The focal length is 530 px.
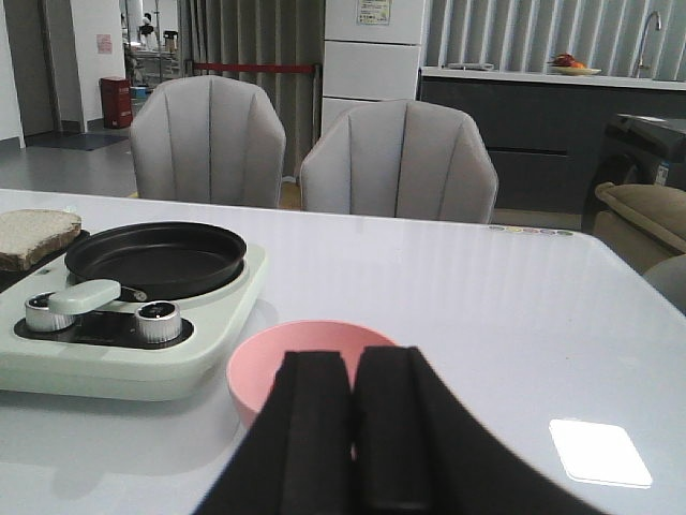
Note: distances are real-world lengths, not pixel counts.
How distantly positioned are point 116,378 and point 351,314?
0.863 ft

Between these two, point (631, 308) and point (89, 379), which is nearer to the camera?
point (89, 379)

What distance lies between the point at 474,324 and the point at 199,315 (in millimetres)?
294

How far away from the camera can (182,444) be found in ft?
1.24

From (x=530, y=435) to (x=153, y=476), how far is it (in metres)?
0.27

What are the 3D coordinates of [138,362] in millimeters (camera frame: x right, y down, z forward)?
(-140, 81, 370)

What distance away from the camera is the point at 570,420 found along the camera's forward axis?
42.6cm

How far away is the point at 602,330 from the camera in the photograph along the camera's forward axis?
57.0 centimetres

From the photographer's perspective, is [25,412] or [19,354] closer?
[19,354]

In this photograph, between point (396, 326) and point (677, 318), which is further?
point (677, 318)

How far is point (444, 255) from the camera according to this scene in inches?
29.85

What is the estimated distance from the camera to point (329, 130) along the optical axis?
1.34 m

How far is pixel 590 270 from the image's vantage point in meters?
0.73

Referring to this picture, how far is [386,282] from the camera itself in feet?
2.16

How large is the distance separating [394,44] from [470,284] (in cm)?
274.3

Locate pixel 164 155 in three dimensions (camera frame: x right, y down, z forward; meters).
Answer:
(-0.575, -0.294, 1.734)

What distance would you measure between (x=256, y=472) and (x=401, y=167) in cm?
132.2

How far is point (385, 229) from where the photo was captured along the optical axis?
859 mm

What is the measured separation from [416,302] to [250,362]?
0.27 meters

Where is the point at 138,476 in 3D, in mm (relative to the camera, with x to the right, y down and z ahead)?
(-132, 152, 350)

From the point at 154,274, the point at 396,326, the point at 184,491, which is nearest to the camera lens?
the point at 184,491

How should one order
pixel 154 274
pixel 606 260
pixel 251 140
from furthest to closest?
pixel 251 140 > pixel 606 260 > pixel 154 274

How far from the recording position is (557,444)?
0.40 metres
